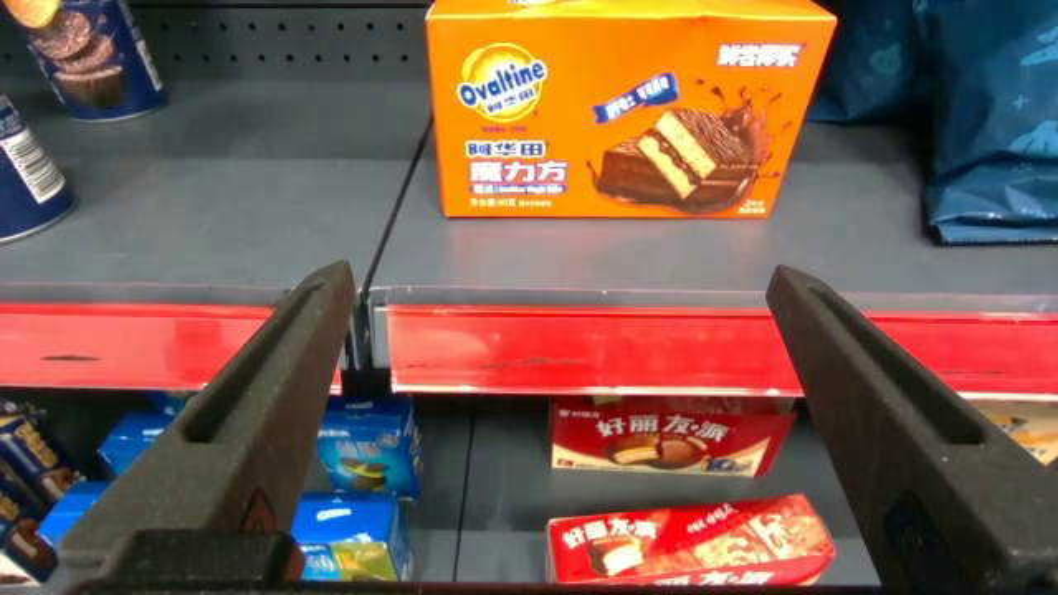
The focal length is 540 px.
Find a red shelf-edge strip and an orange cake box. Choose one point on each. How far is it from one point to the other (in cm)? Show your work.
Red shelf-edge strip: at (465, 347), depth: about 23.8 cm
Orange cake box: at (622, 104), depth: about 24.3 cm
Gap across the image: about 13.0 cm
Depth gap = 24.3 - 23.8 = 0.5 cm
Distance = sqrt(gap across the image^2 + depth gap^2) = sqrt(13.0^2 + 0.5^2) = 13.0 cm
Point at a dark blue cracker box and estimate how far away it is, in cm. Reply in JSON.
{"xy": [369, 447], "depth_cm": 53.0}
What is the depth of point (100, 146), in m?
0.364
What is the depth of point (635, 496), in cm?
56.8
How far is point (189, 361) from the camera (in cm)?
24.8
